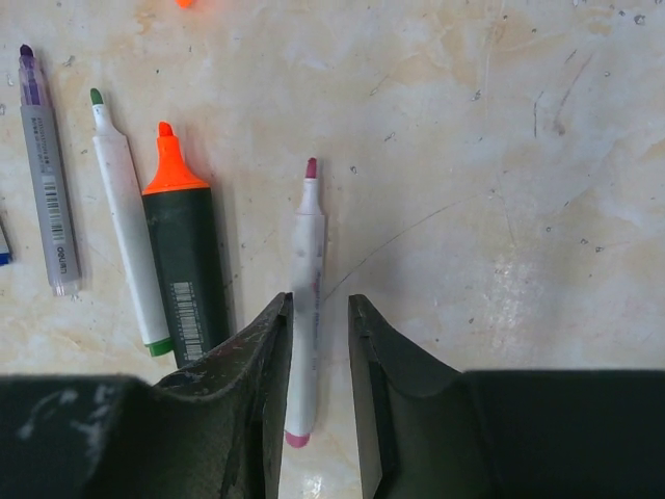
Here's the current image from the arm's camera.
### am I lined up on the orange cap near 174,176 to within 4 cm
no

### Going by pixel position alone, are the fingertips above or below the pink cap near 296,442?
above

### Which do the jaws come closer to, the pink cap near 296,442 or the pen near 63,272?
pink cap

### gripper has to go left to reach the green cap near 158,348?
yes

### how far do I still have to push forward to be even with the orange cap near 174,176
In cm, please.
4.0

